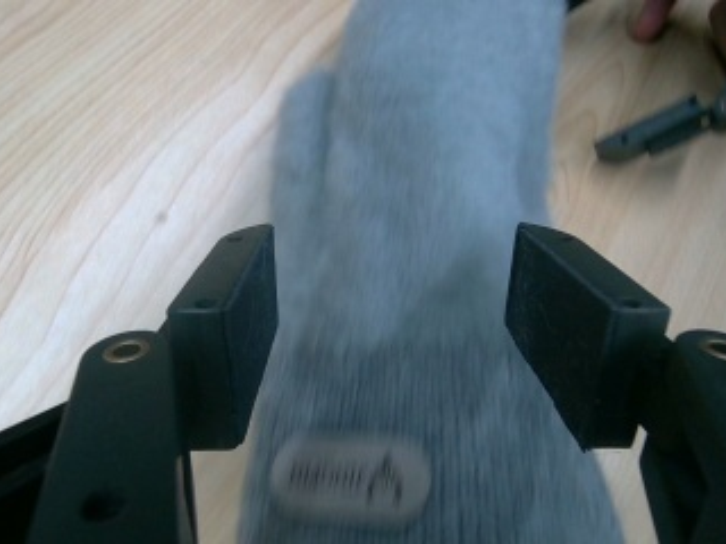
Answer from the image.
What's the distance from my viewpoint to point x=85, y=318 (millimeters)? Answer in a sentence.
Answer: The camera sees point x=85, y=318 at a depth of 170 mm.
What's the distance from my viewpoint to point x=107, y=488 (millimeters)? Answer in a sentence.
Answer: The camera sees point x=107, y=488 at a depth of 52 mm.
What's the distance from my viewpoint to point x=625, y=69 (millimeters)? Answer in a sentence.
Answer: The camera sees point x=625, y=69 at a depth of 252 mm.
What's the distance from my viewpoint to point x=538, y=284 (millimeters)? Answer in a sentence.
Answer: The camera sees point x=538, y=284 at a depth of 101 mm.
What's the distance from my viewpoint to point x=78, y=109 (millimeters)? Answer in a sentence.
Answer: The camera sees point x=78, y=109 at a depth of 197 mm.
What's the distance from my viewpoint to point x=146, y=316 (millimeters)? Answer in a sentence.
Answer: The camera sees point x=146, y=316 at a depth of 173 mm.
